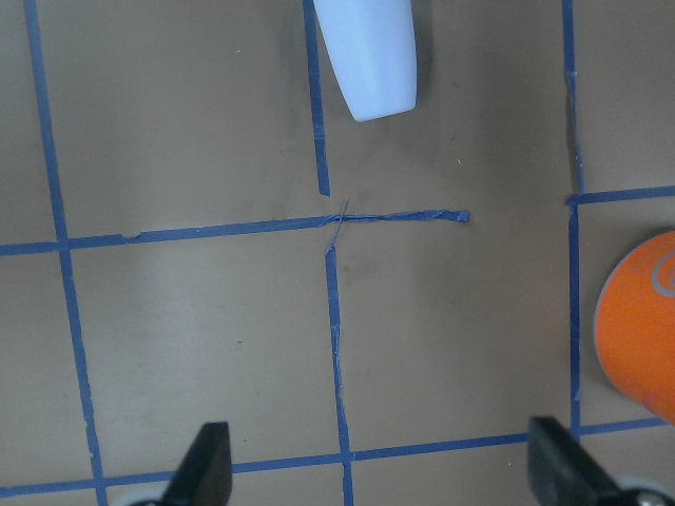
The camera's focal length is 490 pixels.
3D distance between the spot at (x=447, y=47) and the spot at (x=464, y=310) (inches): 9.7
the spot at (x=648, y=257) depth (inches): 17.4
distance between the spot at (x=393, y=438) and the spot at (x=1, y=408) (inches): 15.0
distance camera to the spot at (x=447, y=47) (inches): 17.6
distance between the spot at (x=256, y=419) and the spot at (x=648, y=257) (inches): 15.6
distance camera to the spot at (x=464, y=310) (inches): 18.8
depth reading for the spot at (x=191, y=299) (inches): 18.2
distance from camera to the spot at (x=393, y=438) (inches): 19.3
